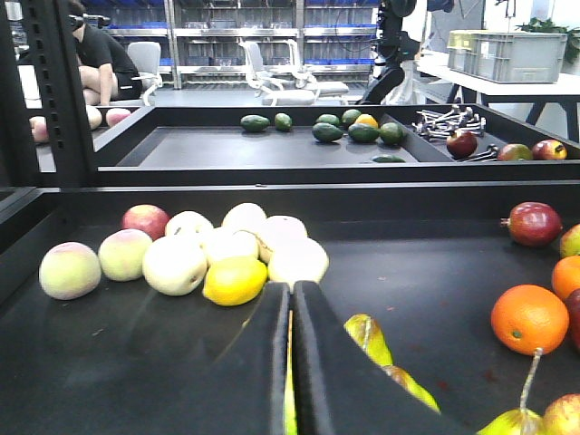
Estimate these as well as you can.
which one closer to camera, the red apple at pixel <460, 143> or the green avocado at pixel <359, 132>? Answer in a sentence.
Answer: I'd say the red apple.
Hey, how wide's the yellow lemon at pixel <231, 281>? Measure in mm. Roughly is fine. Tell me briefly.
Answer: Somewhere near 81mm.
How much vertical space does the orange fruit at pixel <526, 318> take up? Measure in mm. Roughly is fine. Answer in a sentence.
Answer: I'd say 72mm.
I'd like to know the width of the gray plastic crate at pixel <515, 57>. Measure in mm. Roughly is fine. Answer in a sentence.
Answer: I'd put it at 216mm.
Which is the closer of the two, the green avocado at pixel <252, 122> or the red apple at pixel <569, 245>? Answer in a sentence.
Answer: The nearer one is the red apple.
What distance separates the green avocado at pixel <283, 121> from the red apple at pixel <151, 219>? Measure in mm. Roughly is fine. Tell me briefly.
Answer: Close to 870mm.
